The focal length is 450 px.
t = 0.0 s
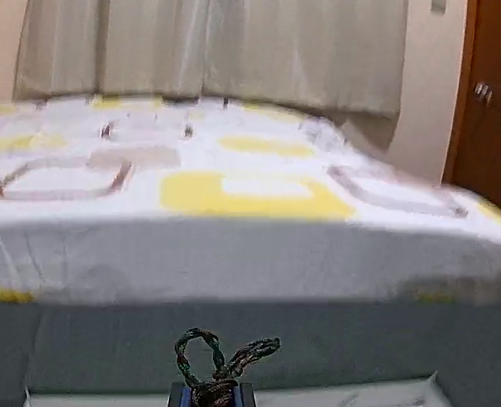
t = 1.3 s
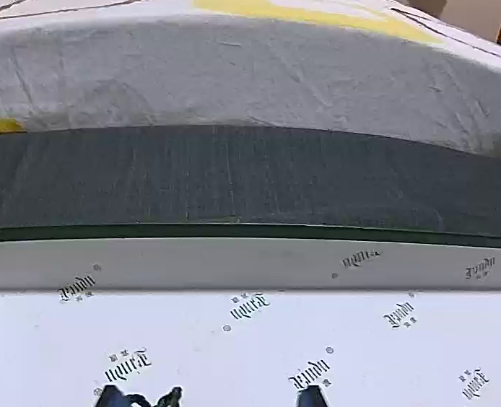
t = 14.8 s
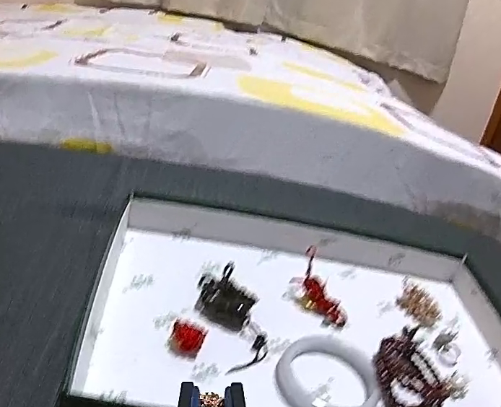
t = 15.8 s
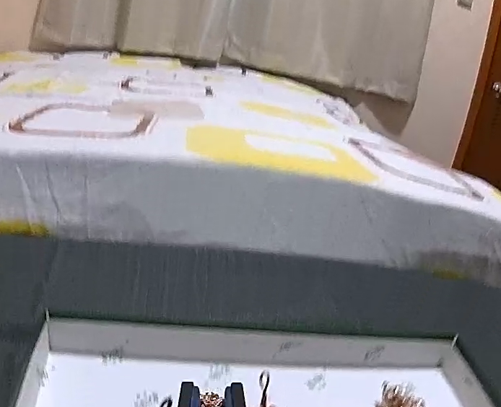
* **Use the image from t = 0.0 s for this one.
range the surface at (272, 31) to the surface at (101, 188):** 1.37 m
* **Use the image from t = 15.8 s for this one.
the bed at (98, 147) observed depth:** 0.52 m
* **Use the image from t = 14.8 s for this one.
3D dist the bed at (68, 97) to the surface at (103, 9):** 1.38 m
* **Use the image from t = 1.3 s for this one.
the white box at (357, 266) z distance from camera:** 0.20 m
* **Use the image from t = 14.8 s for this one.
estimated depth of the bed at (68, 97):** 0.56 m
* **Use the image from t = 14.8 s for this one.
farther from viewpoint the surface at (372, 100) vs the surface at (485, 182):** the surface at (372, 100)
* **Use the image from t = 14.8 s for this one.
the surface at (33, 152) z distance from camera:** 0.51 m
